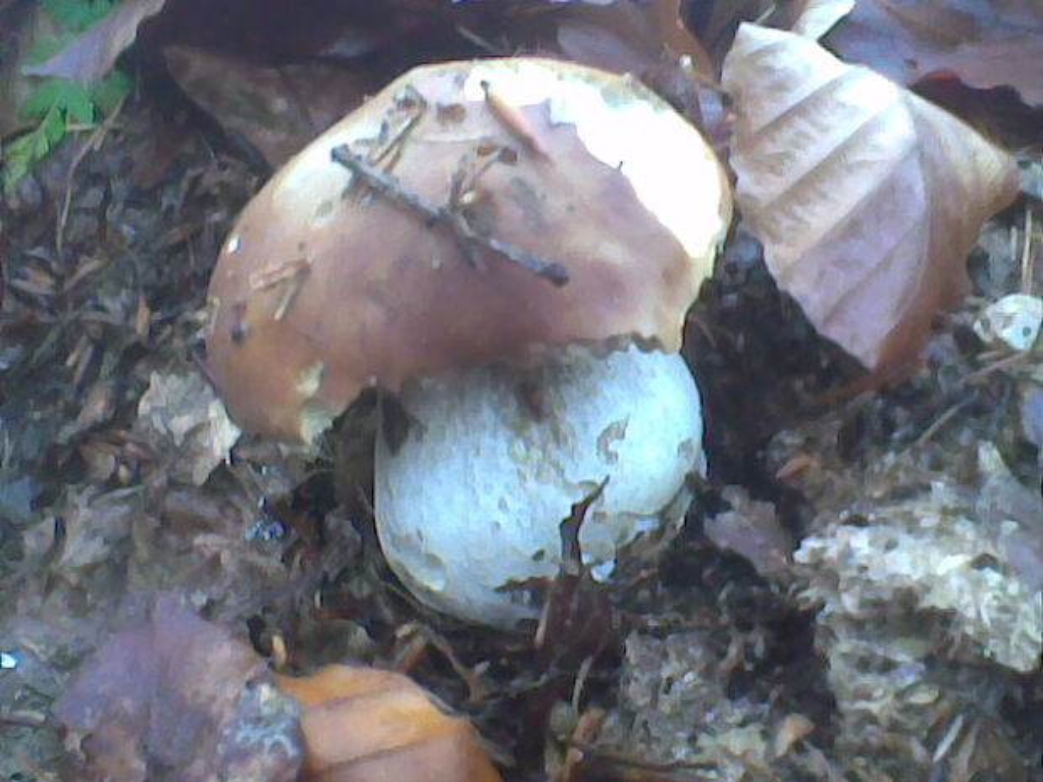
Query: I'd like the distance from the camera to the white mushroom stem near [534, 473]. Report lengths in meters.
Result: approx. 0.386 m
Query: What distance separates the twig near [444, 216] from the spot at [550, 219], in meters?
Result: approx. 0.020 m
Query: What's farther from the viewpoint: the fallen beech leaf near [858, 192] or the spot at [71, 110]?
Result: the spot at [71, 110]
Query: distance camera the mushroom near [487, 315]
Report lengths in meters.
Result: approx. 0.347 m
